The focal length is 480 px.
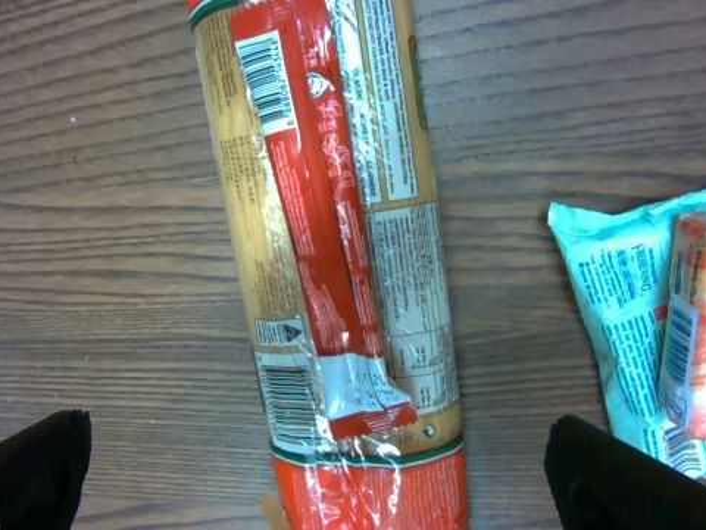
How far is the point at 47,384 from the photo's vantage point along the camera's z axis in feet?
0.769

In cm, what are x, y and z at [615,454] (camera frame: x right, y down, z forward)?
(4.1, 3.0, 7.8)

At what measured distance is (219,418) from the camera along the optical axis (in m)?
0.230

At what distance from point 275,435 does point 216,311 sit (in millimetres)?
62

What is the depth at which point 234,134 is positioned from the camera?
0.569 ft

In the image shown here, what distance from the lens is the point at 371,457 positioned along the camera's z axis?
18.9 cm

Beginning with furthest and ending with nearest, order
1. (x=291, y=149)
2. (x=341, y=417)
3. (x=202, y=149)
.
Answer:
(x=202, y=149) > (x=341, y=417) > (x=291, y=149)

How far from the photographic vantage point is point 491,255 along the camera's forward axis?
20.6 cm

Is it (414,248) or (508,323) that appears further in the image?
(508,323)

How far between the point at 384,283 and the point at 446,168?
0.059 meters

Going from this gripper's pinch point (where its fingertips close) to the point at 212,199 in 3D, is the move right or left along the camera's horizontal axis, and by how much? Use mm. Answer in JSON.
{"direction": "left", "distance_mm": 56}

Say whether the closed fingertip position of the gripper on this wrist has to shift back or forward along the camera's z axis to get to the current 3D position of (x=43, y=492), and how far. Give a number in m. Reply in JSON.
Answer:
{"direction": "back", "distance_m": 0.017}

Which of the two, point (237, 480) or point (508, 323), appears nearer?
point (508, 323)

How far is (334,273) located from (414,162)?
0.049 metres

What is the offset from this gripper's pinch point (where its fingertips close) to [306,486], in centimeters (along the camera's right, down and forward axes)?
(-1.3, 5.9, 10.5)

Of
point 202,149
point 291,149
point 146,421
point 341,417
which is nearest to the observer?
point 291,149

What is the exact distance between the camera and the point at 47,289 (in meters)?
0.225

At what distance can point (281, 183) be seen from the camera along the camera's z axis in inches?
6.60

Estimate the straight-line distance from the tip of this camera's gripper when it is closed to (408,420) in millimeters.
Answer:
98

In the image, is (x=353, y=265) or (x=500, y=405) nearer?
(x=353, y=265)

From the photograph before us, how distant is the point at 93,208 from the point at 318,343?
127 millimetres

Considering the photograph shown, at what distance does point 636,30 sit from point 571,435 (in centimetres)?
16.8

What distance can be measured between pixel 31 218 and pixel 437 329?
196 millimetres

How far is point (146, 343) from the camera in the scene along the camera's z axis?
0.226 meters

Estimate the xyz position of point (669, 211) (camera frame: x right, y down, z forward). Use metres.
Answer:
(0.110, -0.019, 0.173)

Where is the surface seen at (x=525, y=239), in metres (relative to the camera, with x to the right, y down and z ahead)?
(0.071, -0.011, 0.203)

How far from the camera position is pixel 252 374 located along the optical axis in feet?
0.736
